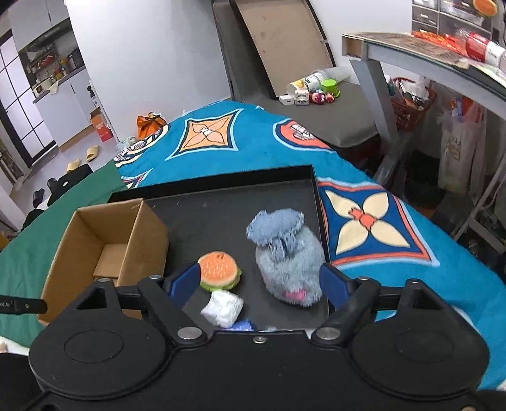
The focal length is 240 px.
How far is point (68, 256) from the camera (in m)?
0.260
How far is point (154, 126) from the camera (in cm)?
120.2
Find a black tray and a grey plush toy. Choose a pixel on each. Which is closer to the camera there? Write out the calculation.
Black tray: pixel (206, 214), depth: about 36.1 cm
Grey plush toy: pixel (288, 256), depth: about 22.7 cm
Comparison: 22.7 < 36.1
Closer: grey plush toy
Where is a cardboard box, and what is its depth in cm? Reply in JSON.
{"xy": [97, 120], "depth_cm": 153.9}
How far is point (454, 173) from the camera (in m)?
0.439
